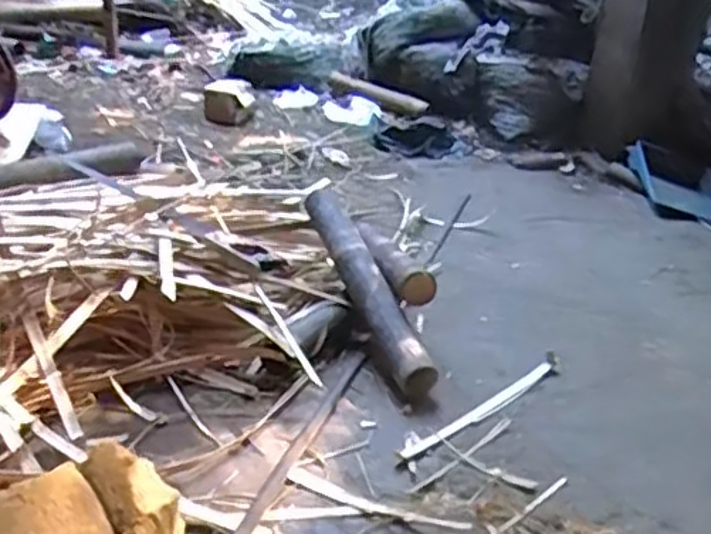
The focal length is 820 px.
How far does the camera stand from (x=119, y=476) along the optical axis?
910 millimetres

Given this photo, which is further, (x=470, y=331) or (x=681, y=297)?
(x=681, y=297)

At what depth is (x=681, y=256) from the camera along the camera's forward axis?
2.14 meters

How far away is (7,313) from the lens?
1.30 m

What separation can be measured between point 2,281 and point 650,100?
2.07 metres

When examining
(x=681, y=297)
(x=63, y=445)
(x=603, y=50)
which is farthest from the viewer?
(x=603, y=50)

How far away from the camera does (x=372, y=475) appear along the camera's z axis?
4.113 feet

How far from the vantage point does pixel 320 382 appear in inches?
56.26

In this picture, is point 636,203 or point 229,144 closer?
point 636,203

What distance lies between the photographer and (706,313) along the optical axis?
1.86 m

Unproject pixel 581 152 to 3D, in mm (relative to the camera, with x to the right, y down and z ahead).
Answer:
(747, -379, 2744)

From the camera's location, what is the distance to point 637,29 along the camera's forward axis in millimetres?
2558

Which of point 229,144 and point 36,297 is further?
point 229,144

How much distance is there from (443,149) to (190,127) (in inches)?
34.07

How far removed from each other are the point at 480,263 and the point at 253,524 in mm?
1048

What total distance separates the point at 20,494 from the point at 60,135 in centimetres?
175.4

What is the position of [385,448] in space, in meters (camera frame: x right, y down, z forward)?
(0.048, 0.291, 1.322)

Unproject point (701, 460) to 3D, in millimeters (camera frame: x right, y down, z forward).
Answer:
(557, 312, 1336)

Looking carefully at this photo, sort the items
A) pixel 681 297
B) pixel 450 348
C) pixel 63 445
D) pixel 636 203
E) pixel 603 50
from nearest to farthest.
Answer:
1. pixel 63 445
2. pixel 450 348
3. pixel 681 297
4. pixel 636 203
5. pixel 603 50

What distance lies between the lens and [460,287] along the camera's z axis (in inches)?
73.29

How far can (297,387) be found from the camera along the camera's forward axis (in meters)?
1.44

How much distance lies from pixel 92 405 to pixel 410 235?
3.110 ft

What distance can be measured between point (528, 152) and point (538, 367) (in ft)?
4.48
